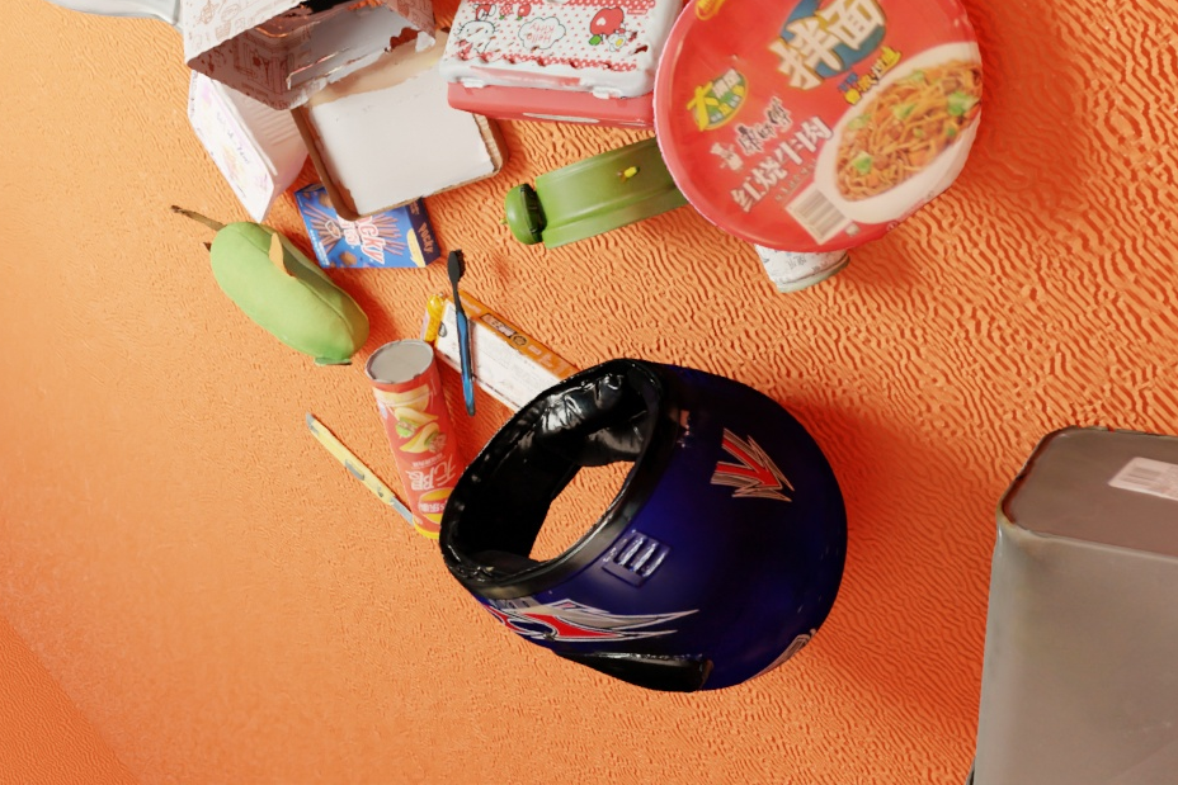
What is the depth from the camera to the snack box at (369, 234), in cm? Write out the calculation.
Edge pixels: (305, 226), (431, 226)
Actual span across the line of sight: about 12.5 cm
Span in pixels = 431 - 305 = 126 px
Focal length: about 1160 px
Distance from the camera = focal length * actual span / span in pixels = 1160 * 12.5 / 126 = 115.1 cm
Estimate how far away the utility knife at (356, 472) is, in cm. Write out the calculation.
Edge pixels: (305, 417), (414, 523)
Actual span across the line of sight: about 17.9 cm
Span in pixels = sqrt((414 - 305)^2 + (523 - 417)^2) = 152 px
Distance from the camera = focal length * actual span / span in pixels = 1160 * 17.9 / 152 = 136.6 cm
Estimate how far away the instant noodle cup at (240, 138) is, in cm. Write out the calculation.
Edge pixels: (194, 72), (277, 197)
Actual span across the line of sight: about 14.6 cm
Span in pixels = sqrt((277 - 194)^2 + (197 - 72)^2) = 150 px
Distance from the camera = focal length * actual span / span in pixels = 1160 * 14.6 / 150 = 112.9 cm
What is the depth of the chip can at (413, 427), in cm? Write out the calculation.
Edge pixels: (379, 347), (439, 529)
Actual span across the line of sight: about 19.7 cm
Span in pixels = sqrt((439 - 379)^2 + (529 - 347)^2) = 192 px
Distance from the camera = focal length * actual span / span in pixels = 1160 * 19.7 / 192 = 119.0 cm
